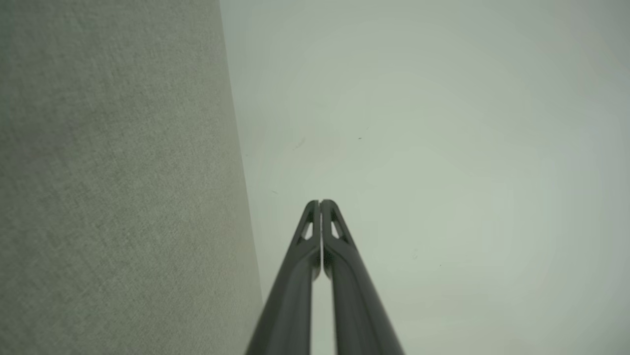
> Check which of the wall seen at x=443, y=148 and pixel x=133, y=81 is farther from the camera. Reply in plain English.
Of the pair the wall seen at x=443, y=148 and pixel x=133, y=81, the one farther out is the wall seen at x=443, y=148.
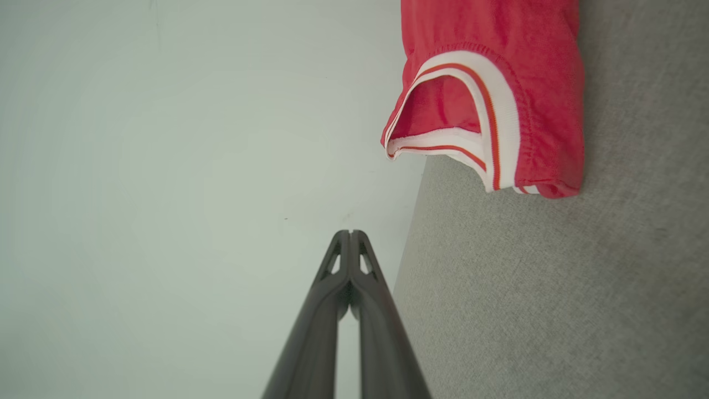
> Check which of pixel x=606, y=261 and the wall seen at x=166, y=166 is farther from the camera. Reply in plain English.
Of the pair pixel x=606, y=261 and the wall seen at x=166, y=166, the one farther out is the wall seen at x=166, y=166.
